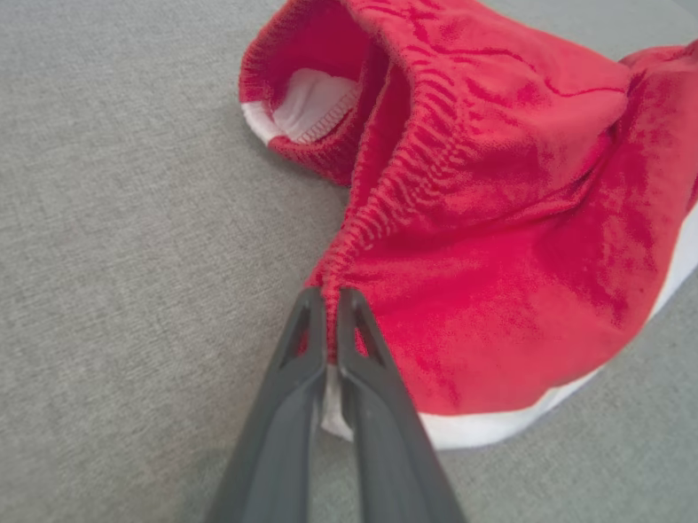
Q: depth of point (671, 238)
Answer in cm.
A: 14.7 cm
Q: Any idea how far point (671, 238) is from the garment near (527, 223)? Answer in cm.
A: 4.6 cm
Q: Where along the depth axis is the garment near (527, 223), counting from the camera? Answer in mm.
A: 158 mm
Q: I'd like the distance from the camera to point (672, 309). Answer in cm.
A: 20.5 cm
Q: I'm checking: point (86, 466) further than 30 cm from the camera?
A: no
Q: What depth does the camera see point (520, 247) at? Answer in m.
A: 0.159 m
